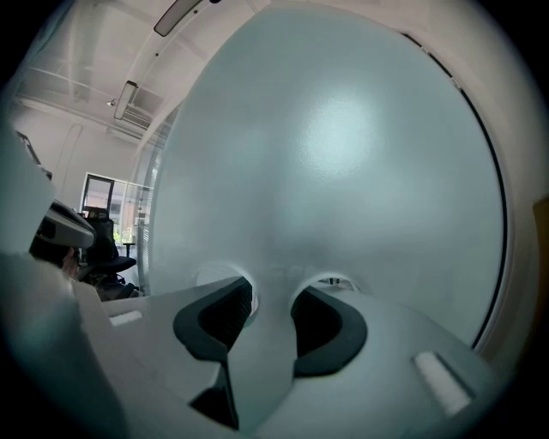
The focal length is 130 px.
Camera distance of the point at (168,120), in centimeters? 105.1 cm
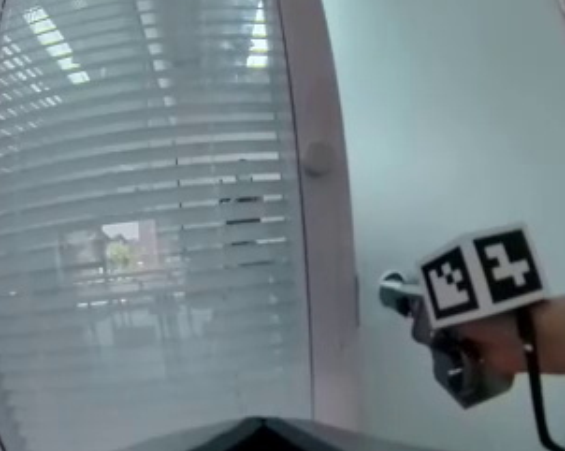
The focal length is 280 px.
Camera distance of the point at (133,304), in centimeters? 23.5 cm
